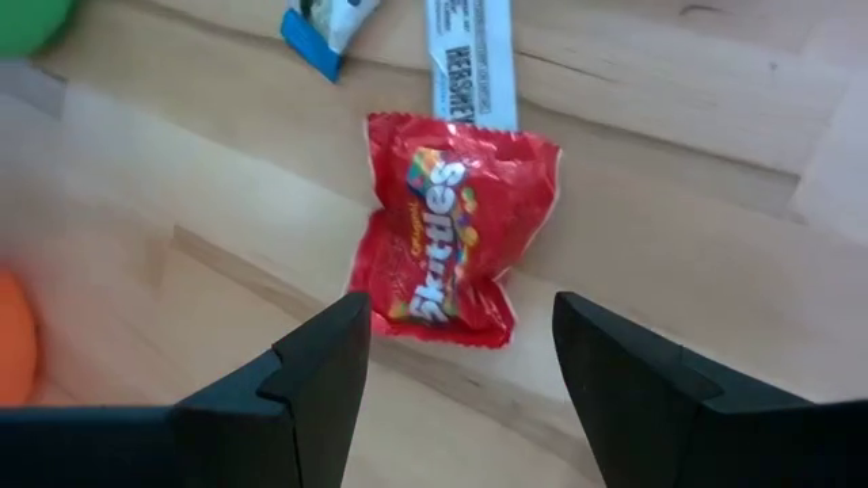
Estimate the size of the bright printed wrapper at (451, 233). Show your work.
Real span: about 7.2 cm
Endpoints: (438, 340), (466, 125)
Apparent span = sqrt((466 - 438)^2 + (340 - 125)^2) = 217 px
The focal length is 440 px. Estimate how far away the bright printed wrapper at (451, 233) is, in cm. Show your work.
Depth = focal length * real span / apparent span = 440 * 7.2 / 217 = 14.6 cm
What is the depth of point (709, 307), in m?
0.133
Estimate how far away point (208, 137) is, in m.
0.200
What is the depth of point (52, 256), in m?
0.245
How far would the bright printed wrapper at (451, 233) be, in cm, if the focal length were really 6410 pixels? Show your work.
Depth = focal length * real span / apparent span = 6410 * 7.2 / 217 = 212.7 cm
